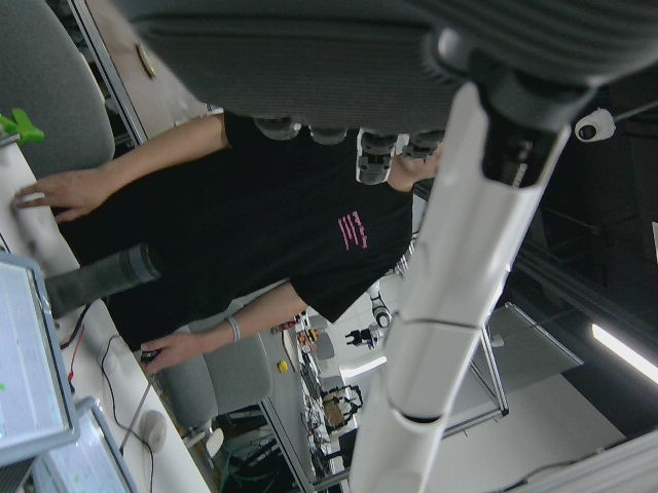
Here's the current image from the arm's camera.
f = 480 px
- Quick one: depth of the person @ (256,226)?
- 1.035m
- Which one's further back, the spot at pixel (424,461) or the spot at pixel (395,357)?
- the spot at pixel (424,461)
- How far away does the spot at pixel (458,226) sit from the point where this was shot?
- 0.092m
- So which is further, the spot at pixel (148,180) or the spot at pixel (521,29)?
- the spot at pixel (148,180)
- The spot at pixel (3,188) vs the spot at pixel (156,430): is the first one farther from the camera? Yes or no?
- no
